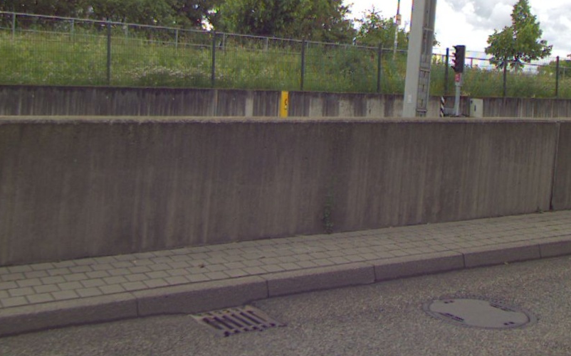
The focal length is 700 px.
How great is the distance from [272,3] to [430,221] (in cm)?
1988

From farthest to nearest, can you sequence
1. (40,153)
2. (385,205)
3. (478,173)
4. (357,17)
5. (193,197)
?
(357,17) → (478,173) → (385,205) → (193,197) → (40,153)

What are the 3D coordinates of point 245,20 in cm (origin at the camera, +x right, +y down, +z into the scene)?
(-150, -562, 2554)

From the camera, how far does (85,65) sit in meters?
14.8

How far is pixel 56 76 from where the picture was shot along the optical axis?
14276mm

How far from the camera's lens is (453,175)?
7.53 meters

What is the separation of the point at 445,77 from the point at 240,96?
6972 millimetres

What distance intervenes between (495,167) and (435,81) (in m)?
13.1

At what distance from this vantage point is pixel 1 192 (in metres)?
5.02

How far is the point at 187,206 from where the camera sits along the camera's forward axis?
581cm

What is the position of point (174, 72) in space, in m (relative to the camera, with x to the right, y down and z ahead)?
(-2.51, -2.30, 15.59)

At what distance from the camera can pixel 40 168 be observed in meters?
5.17

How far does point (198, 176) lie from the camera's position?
5893 millimetres

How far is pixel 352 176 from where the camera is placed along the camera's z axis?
22.1ft

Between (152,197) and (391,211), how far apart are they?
2568 millimetres

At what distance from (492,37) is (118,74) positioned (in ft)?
78.9

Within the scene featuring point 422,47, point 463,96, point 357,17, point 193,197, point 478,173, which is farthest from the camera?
point 357,17

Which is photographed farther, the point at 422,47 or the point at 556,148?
the point at 422,47

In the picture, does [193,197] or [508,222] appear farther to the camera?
[508,222]

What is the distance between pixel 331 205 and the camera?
669 cm

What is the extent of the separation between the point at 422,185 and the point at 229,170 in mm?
2250

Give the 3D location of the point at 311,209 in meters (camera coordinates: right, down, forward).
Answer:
(0.23, 0.27, 6.57)
